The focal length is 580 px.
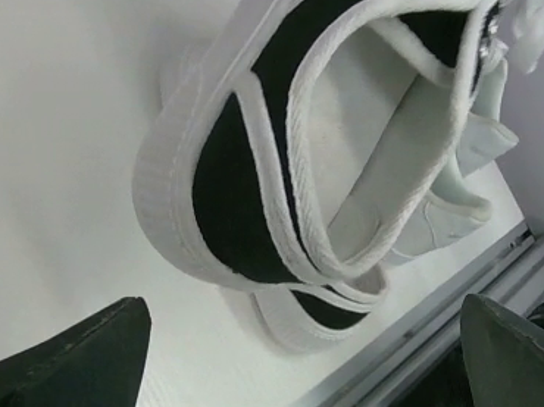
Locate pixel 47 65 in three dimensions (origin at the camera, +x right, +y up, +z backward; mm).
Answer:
(-150, 92, -396)

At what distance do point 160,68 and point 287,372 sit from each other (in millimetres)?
248

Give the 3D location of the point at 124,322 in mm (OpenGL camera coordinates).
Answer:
(-33, -27, -129)

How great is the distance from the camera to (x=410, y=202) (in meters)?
0.189

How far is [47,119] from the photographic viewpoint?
38.1 cm

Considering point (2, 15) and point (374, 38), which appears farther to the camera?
point (2, 15)

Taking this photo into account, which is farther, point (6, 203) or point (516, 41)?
point (6, 203)

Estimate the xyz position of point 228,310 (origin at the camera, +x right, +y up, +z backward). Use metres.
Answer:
(-0.030, -0.076, -0.405)

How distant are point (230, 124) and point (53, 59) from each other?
0.271 m

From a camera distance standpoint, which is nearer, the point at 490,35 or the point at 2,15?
the point at 490,35

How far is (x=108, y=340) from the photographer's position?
119 mm

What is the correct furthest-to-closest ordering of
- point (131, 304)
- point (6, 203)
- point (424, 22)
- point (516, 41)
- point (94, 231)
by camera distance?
point (94, 231) > point (6, 203) > point (516, 41) > point (424, 22) > point (131, 304)

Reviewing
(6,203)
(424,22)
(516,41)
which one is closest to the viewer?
(424,22)

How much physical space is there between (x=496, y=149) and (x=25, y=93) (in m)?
0.371

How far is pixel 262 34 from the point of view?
0.188 metres

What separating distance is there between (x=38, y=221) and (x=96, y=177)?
0.050 metres

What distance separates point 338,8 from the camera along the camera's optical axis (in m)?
0.168

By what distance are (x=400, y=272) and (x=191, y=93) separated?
1.202 feet

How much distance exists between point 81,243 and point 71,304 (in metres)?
0.040

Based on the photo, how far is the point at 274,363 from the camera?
40.9cm

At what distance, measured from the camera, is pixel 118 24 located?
17.37 inches

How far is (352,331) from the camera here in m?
0.398

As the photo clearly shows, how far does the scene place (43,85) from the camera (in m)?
0.389
